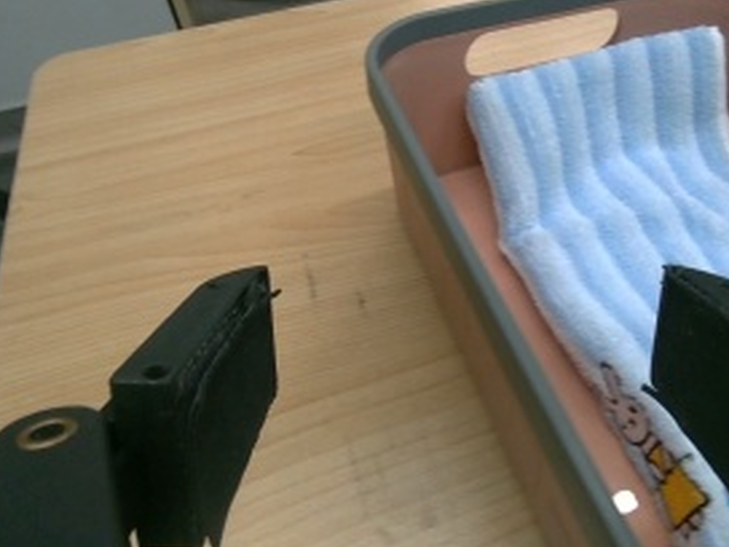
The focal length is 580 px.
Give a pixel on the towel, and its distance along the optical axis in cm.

x=641, y=178, 26 cm

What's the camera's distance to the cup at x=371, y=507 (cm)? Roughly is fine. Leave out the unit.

No cup in this image.

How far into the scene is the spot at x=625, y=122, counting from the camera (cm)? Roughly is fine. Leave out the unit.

27

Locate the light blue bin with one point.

Can't see any light blue bin.

